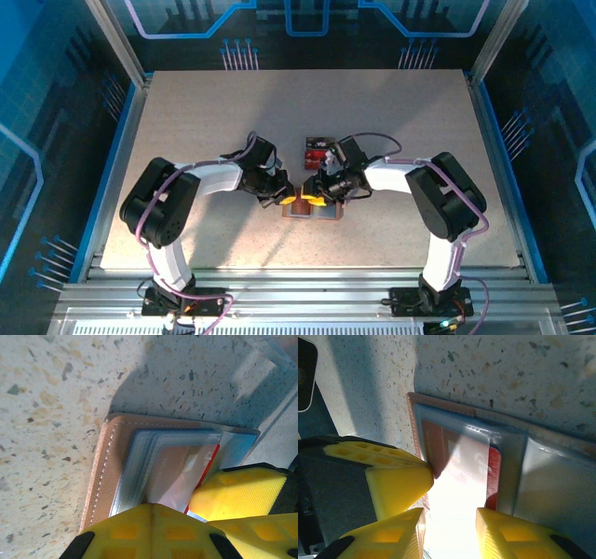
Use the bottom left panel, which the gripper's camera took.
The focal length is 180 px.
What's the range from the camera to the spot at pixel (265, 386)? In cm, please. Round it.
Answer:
It's 14 cm away.
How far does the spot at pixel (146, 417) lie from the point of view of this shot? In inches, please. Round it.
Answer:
Roughly 3 in from the viewpoint.
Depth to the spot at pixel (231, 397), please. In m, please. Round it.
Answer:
That's 0.12 m.
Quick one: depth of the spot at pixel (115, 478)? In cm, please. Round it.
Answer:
7 cm or so.
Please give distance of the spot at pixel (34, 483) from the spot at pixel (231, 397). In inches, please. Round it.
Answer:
roughly 5 in
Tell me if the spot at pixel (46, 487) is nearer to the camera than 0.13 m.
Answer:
Yes.
